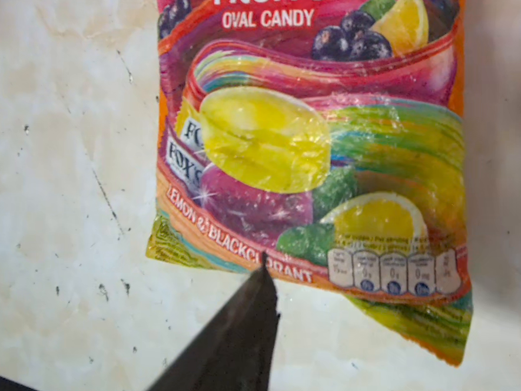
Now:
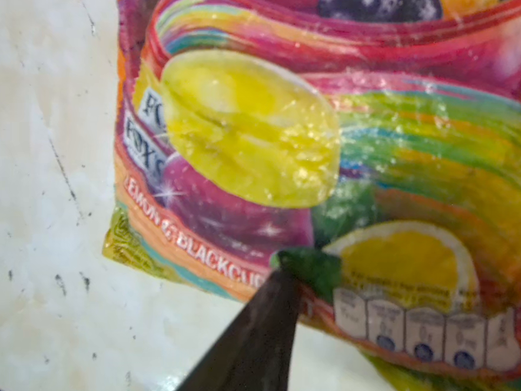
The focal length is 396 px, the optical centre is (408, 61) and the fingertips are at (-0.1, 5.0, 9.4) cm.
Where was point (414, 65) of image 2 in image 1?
[376, 87]
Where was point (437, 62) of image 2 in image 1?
[390, 84]
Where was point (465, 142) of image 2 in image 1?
[411, 136]
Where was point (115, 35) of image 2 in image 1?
[157, 81]
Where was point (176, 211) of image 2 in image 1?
[209, 209]
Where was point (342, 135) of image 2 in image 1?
[331, 137]
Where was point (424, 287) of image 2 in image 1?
[391, 238]
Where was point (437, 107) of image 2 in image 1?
[392, 114]
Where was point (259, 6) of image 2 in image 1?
[271, 54]
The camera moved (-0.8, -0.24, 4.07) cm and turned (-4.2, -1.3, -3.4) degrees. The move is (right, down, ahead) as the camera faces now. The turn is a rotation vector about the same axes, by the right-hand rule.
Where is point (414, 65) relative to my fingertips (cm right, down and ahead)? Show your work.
In image 1: (376, 87)
Lens distortion: small
Without the rotation = (376, 87) rotated by (4.2, 1.3, 3.4) degrees = (384, 56)
Shift in x = 384 - 414 = -30 px
Pixels from centre = 384 - 408 = -24 px
Depth = (focal length * move right - pixels from centre * move ahead) / shift = (396 * (-0.8) - (-24) * 4.07) / (-30) = (-316.8 - (-97.68)) / (-30) = -219.12 / (-30) = 7.3 cm
Right of the camera = (x - centre x) * depth / focal length = (414 - 408) * 7.3 / 396 = 0.1 cm
Down from the camera = (y - centre y) * depth / focal length = (65 - 61) * 7.3 / 396 = 0.1 cm
Offset = (right, down, depth) - fingertips = (0.1, 0.1, 7.3) - (-0.1, 5.0, 9.4) = (0.2, -4.9, -2.1) cm
If I closed now, would that point be between the fingertips? no
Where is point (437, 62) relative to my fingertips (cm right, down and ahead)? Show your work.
In image 1: (390, 84)
Lens distortion: small
Without the rotation = (390, 84) rotated by (4.2, 1.3, 3.4) degrees = (399, 54)
Shift in x = 399 - 437 = -38 px
Pixels from centre = 399 - 408 = -9 px
Depth = (focal length * move right - pixels from centre * move ahead) / shift = (396 * (-0.8) - (-9) * 4.07) / (-38) = (-316.8 - (-36.63)) / (-38) = -280.17 / (-38) = 7.4 cm
Right of the camera = (x - centre x) * depth / focal length = (437 - 408) * 7.4 / 396 = 0.5 cm
Down from the camera = (y - centre y) * depth / focal length = (62 - 61) * 7.4 / 396 = 0.0 cm
Offset = (right, down, depth) - fingertips = (0.5, 0.0, 7.4) - (-0.1, 5.0, 9.4) = (0.6, -5.0, -2.0) cm
If I closed now, would that point be between the fingertips? no
